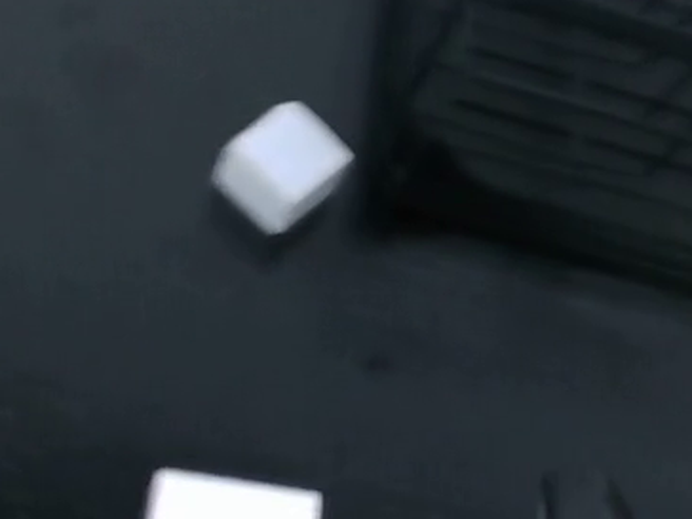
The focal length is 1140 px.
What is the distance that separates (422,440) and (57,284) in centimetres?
14.7

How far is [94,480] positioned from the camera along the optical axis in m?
0.40

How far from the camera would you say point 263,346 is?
43.6 cm

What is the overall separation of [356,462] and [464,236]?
116 millimetres

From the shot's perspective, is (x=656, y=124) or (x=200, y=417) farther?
(x=656, y=124)

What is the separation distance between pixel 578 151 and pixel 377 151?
99mm

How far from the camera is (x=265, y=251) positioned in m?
0.46

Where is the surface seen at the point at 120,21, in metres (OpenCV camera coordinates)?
(-0.095, -0.100, 0.492)

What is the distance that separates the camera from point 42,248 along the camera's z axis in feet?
1.42

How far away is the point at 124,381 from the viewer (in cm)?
41.5

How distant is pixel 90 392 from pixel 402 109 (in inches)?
6.61

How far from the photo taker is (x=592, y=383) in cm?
46.7

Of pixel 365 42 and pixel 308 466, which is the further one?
pixel 365 42

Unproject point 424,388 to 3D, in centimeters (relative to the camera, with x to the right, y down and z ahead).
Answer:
(3.1, 5.1, 44.6)

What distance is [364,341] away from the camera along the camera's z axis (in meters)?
0.45

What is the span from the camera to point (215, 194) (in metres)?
0.46

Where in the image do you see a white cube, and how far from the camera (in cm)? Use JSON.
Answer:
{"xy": [280, 164], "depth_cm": 44.2}
